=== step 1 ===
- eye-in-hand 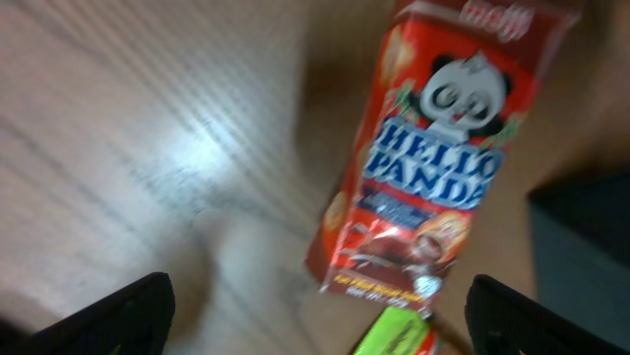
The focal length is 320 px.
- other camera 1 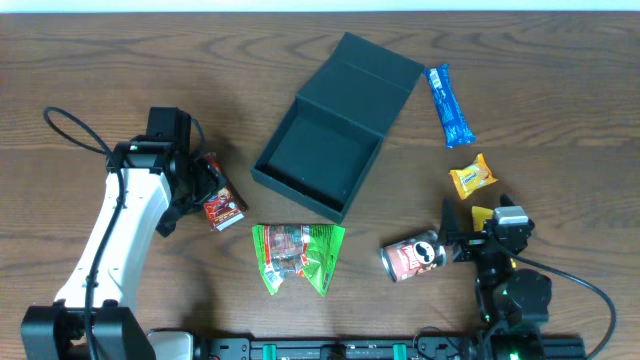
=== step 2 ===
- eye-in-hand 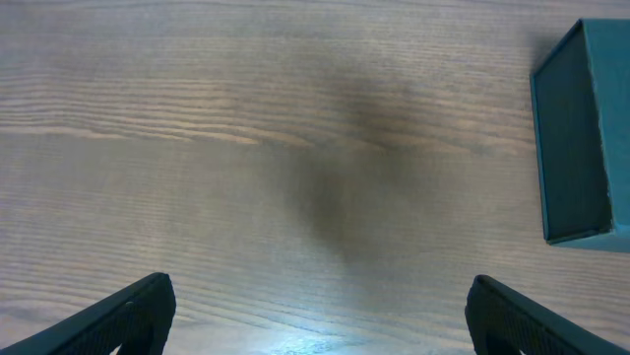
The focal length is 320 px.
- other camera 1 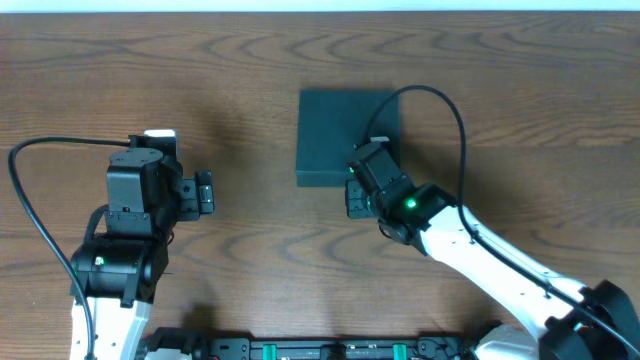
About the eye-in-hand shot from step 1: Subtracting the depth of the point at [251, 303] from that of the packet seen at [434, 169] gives -0.081 m.
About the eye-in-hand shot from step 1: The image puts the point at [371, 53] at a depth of 0.162 m.
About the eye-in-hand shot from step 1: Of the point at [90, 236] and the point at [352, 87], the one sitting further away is the point at [90, 236].
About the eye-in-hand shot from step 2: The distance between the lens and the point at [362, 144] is 0.337 m.
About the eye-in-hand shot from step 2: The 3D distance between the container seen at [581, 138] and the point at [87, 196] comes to 0.475 m.
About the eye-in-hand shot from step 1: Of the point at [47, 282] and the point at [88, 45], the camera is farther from the point at [47, 282].
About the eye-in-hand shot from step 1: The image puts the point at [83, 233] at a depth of 0.192 m.
